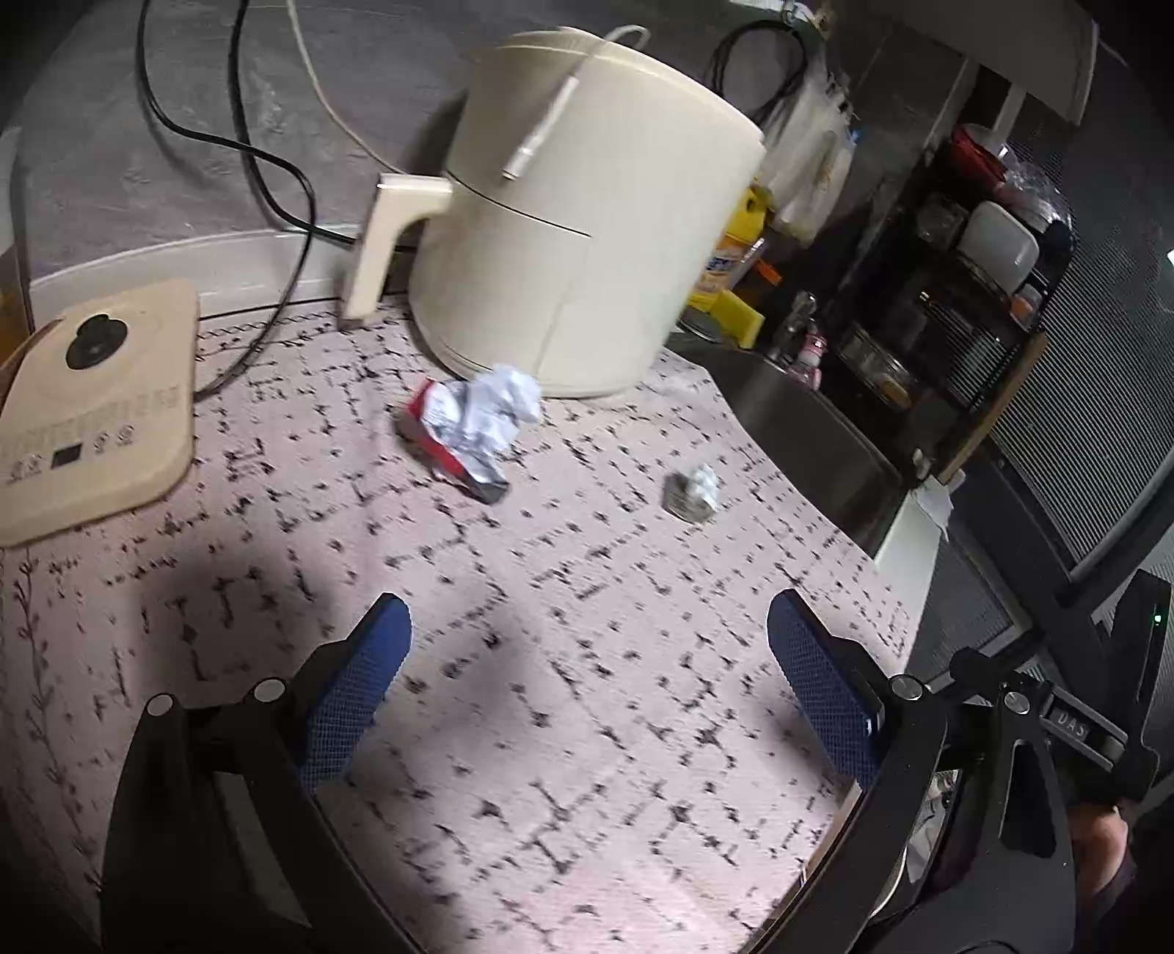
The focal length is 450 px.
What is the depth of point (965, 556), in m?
0.69
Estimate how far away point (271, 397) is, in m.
0.24
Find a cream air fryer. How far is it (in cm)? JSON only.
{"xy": [588, 221], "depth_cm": 23.7}
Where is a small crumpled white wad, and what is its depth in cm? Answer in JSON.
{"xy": [692, 494], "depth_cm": 30.7}
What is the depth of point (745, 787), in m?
0.18
